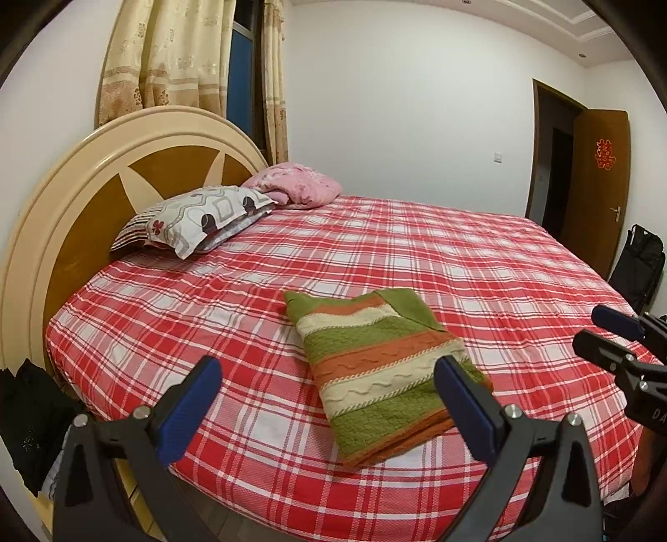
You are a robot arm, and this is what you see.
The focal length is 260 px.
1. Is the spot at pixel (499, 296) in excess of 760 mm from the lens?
no
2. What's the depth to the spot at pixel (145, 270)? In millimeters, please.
Roughly 600 mm.
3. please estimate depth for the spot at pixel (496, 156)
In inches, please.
About 71.1 in.
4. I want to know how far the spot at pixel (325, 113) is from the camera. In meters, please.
Around 1.893 m.
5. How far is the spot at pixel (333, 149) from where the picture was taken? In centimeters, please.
Maybe 205.2 cm.
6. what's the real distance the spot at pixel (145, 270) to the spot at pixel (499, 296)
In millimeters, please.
Looks like 955 mm.
